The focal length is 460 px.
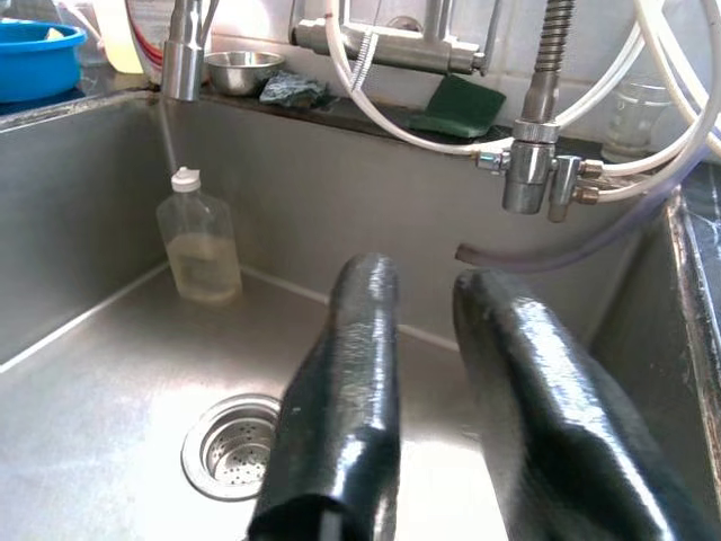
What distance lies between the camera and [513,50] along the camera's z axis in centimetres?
37.8

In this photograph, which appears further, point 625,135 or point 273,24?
point 273,24

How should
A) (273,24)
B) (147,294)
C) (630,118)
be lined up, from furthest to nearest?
(147,294)
(273,24)
(630,118)

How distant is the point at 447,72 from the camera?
37.7 centimetres

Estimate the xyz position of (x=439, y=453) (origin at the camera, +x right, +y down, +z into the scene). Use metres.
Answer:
(0.068, 0.167, 0.398)

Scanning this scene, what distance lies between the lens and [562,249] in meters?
0.382

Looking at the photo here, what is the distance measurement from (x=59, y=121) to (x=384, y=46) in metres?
0.314

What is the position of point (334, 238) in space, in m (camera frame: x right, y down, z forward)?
(-0.031, -0.029, 0.500)

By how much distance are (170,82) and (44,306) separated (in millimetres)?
320

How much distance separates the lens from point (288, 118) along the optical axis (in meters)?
0.447

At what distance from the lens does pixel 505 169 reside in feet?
0.864

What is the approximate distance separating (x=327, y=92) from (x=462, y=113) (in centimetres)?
14.6

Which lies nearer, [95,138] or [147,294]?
[95,138]

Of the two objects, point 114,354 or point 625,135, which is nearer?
point 625,135

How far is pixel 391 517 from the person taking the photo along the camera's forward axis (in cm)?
6.1

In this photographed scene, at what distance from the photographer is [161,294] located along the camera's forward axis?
1.828 feet

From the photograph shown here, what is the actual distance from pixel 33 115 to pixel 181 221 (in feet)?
0.522

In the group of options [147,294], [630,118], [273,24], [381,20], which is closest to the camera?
[630,118]

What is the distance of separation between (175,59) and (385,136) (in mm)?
191

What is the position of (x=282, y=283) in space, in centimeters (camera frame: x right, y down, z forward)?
(-10.2, 2.4, 57.8)

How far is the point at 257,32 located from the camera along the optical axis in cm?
47.7

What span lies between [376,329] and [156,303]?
53.8 cm

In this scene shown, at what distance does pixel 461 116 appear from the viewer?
397mm
